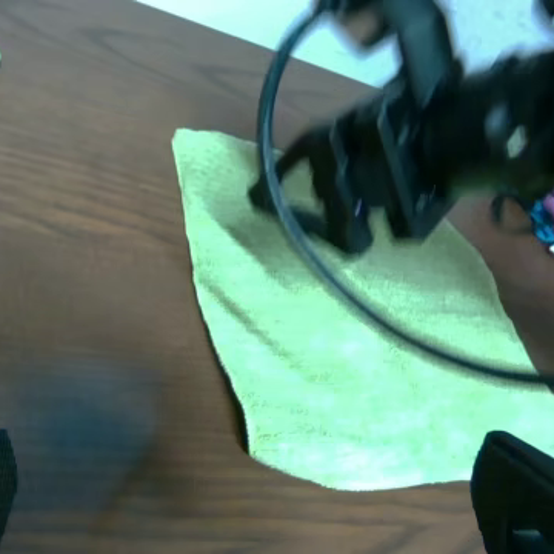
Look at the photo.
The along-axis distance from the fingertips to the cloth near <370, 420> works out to 0.175 meters.
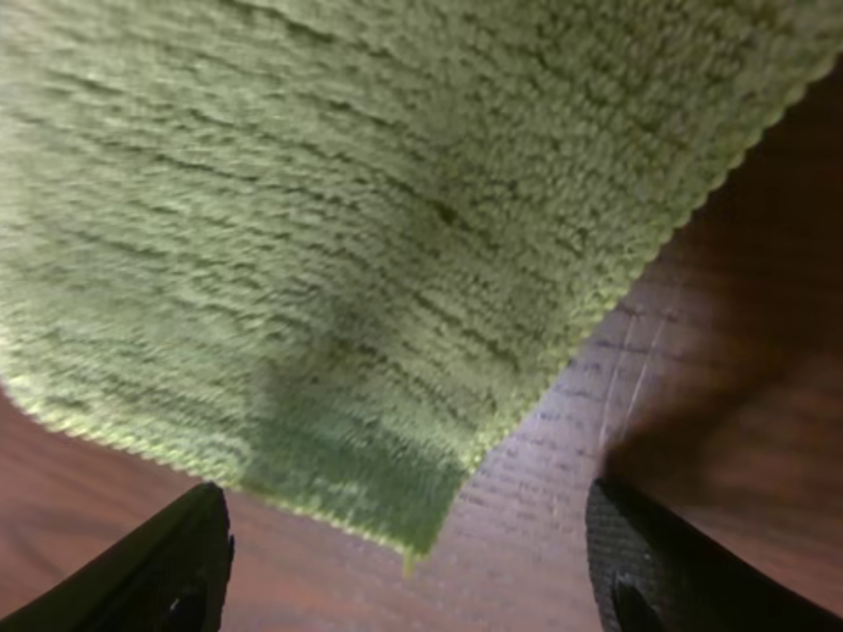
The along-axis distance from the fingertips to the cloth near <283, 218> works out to 0.011 meters.
